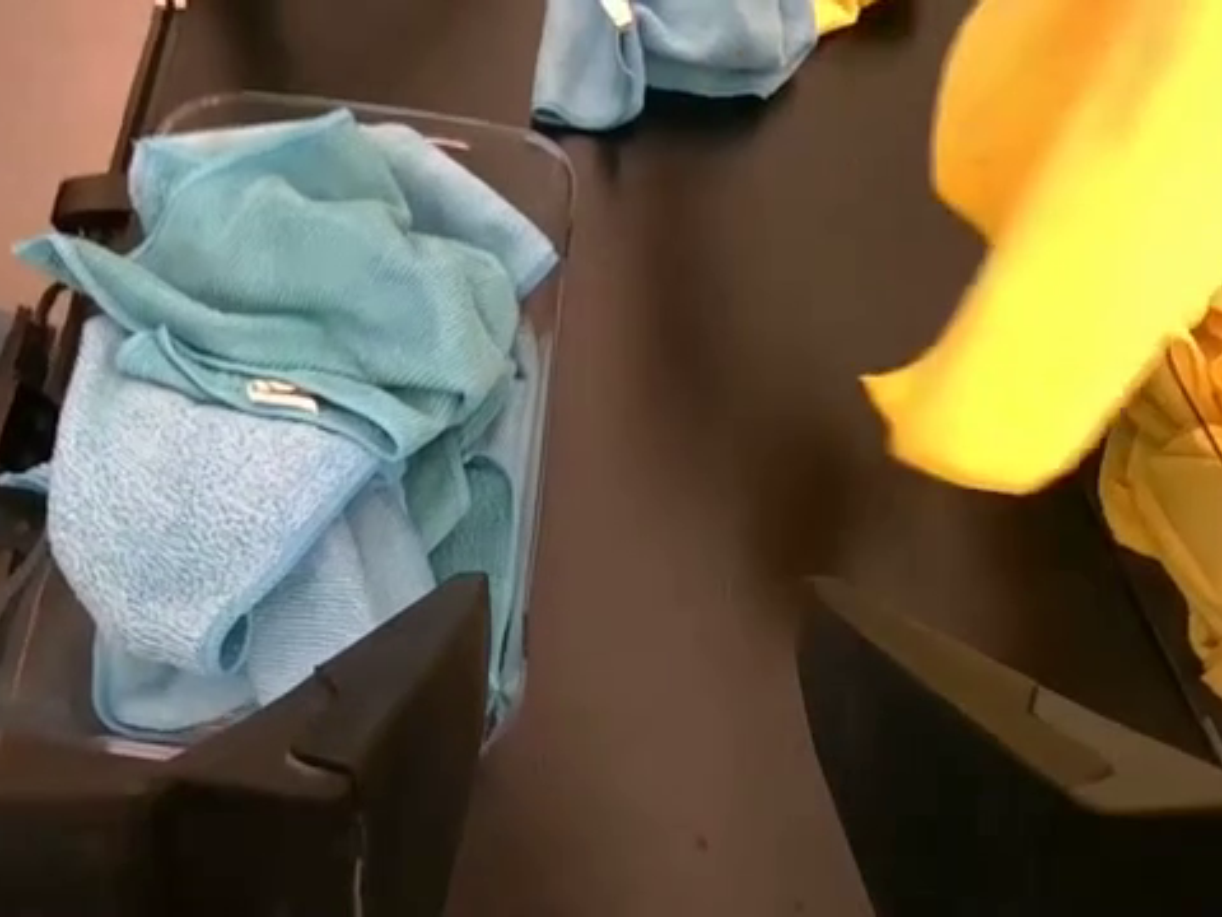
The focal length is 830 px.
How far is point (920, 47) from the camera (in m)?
0.541
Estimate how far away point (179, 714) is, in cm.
26.7
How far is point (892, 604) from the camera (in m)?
0.383
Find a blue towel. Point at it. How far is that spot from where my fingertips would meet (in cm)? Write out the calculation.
Where the fingertips would meet: at (656, 606), depth: about 10.9 cm
Blue towel: at (686, 47), depth: about 46.7 cm
Forward = object depth - fingertip depth = 46.7 - 10.9 = 35.8 cm
Right of the fingertips: about 5.2 cm
Down from the fingertips: about -25.5 cm
Straight-line distance = sqrt(forward^2 + right^2 + down^2) = sqrt(35.8^2 + 5.2^2 + (-25.5)^2) = 44.3 cm
